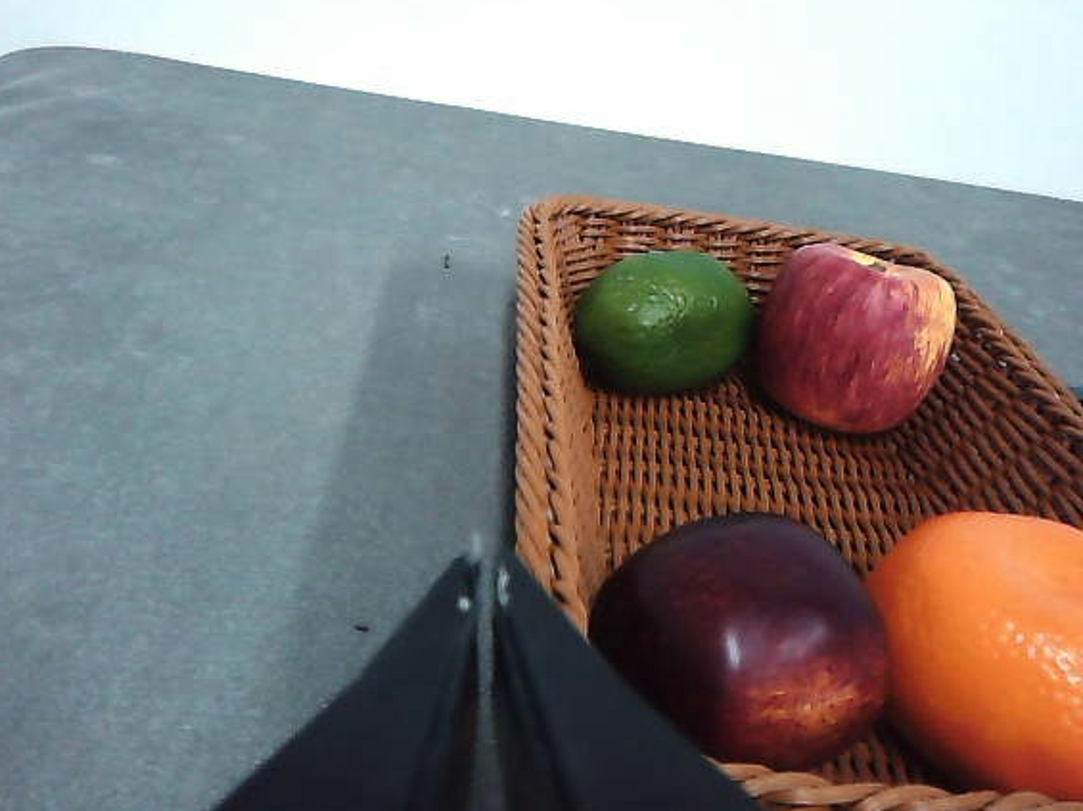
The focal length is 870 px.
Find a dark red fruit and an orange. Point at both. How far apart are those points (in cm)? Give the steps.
Dark red fruit: pixel (742, 637), depth ≈ 19.1 cm
Orange: pixel (988, 648), depth ≈ 20.6 cm
Offset in the image plane ≈ 6.2 cm
Depth offset = 20.6 - 19.1 = 1.5 cm
Total distance = sqrt(offset in the image plane^2 + depth offset^2) = sqrt(6.2^2 + 1.5^2) = 6.4 cm
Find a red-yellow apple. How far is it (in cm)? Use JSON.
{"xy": [853, 336], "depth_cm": 32.6}
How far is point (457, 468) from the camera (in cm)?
32.7
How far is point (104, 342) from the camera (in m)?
0.36
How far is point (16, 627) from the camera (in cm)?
24.2
